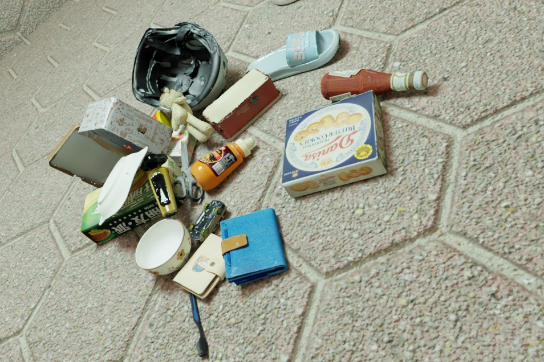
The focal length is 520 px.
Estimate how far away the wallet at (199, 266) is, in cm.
94.2
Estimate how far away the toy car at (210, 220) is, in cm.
101.5
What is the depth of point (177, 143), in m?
1.218
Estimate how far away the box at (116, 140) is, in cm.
122.3
